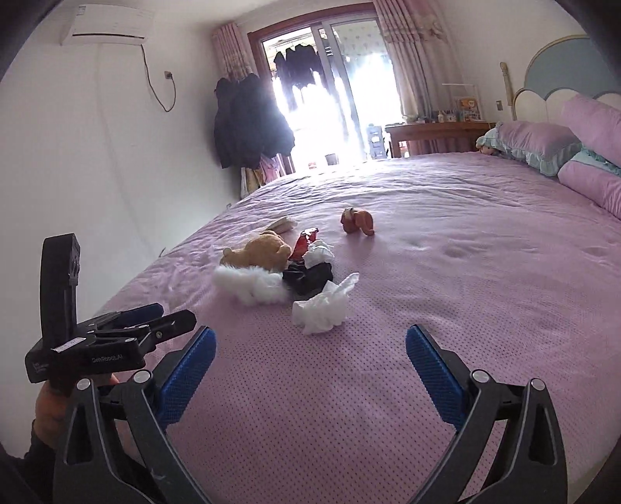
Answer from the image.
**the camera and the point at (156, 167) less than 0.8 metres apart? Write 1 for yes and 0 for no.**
0

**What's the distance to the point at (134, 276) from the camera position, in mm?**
about 1223 millimetres

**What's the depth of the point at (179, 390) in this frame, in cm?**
about 6.9 centimetres

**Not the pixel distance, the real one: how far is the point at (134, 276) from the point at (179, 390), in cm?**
about 157.4 centimetres

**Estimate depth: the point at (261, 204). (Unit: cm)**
about 91.0 centimetres

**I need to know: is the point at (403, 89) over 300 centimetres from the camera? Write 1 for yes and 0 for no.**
0

